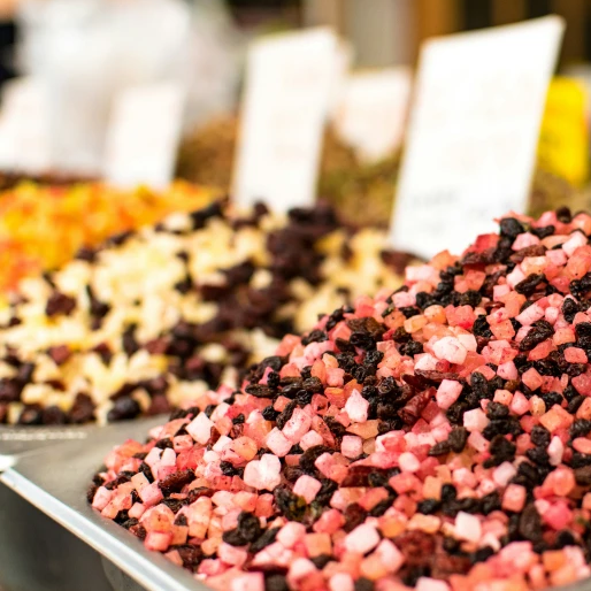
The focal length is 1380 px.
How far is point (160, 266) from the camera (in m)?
0.841
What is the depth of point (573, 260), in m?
0.624
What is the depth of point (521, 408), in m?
0.576
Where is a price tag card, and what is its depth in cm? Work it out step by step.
Position in the image: (471, 133)
Opposite edges: (421, 253), (522, 23)
Size in pixels = sqrt((522 - 421)**2 + (253 - 23)**2) = 251 px
True size ~ 16.0 cm
Distance = focal length * true size / size in pixels = 1380 * 16.0 / 251 = 88.0 cm
